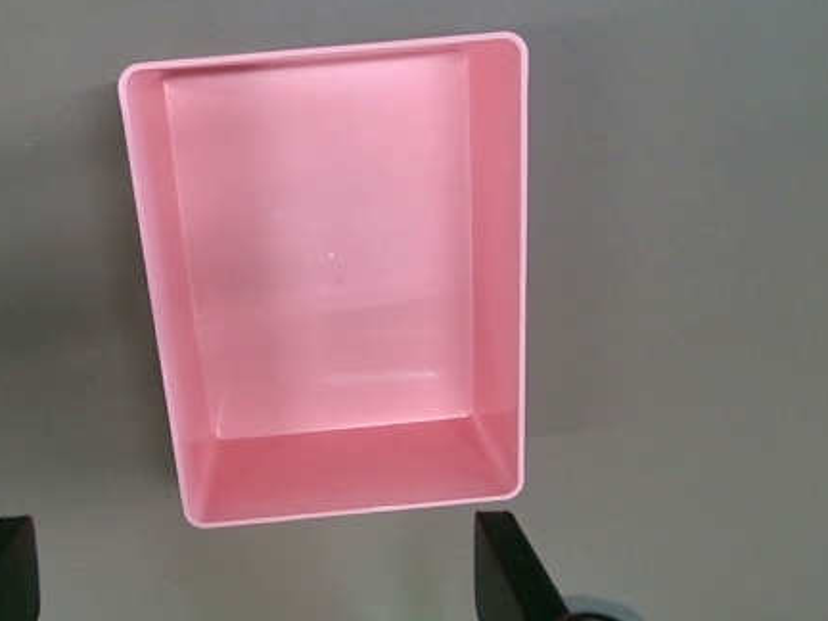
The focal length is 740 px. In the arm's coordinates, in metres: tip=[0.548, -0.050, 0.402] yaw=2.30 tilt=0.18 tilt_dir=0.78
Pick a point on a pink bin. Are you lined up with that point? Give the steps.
Pink bin: pixel (332, 194)
Where the gripper would land: (279, 180)
Error right in the picture: about 0.039 m
Error up in the picture: about -0.012 m
Picture right, in the arm's axes = (cos(yaw), sin(yaw)) = (cos(2.30), sin(2.30)) = (-0.666, 0.746)
Picture up, in the arm's axes = (-sin(yaw), cos(yaw)) = (-0.746, -0.666)
Move = error right * picture right + error up * picture up = 0.039 * (-0.666, 0.746) + (-0.012) * (-0.746, -0.666) = (-0.017, 0.037) m
Target = tip + move = (0.548, -0.050) + (-0.017, 0.037) = (0.531, -0.013) m
Distance to move = sqrt((-0.017)^2 + 0.037^2) = 0.041 m
Lined up (within 0.02 m)? 0.041 >= 0.02, so no
